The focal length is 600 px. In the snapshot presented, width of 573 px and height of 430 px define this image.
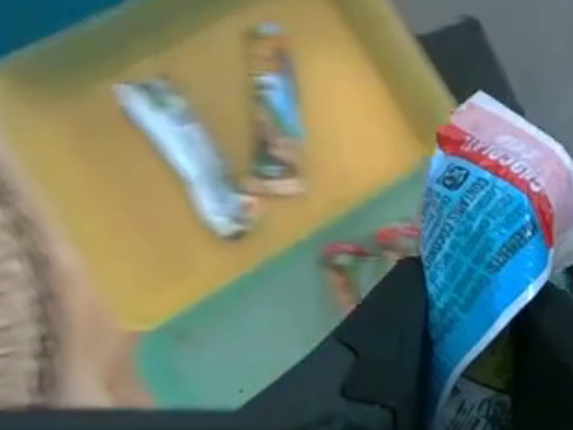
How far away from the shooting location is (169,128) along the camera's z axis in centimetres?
43.3

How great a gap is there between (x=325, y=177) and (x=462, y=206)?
1.251 feet

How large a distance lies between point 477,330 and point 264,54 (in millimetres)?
395

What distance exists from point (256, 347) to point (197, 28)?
9.49 inches

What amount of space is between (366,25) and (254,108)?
0.107m

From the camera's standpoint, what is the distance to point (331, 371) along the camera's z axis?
6.5cm

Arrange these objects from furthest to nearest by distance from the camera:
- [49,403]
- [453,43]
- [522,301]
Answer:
[453,43] > [49,403] > [522,301]

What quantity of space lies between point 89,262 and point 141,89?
126mm

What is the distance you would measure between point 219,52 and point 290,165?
0.106 m

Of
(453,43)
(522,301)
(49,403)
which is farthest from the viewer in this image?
(453,43)

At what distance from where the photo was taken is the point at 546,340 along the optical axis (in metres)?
0.070

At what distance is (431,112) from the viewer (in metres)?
0.425

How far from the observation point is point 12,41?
1.519ft

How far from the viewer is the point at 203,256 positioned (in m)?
0.454

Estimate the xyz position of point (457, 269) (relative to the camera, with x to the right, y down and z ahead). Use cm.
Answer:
(2.5, 0.8, 8.5)

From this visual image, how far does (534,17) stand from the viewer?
1378mm

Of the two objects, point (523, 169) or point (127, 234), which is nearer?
point (523, 169)

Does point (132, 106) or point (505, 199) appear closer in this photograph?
point (505, 199)

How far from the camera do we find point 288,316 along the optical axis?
44.5cm

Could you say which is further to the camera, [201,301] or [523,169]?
[201,301]

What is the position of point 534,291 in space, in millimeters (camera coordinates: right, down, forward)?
(35, 11, 79)

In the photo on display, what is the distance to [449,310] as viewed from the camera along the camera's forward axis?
0.273 feet

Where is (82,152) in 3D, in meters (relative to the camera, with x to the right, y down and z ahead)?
(-0.143, -0.045, 0.455)
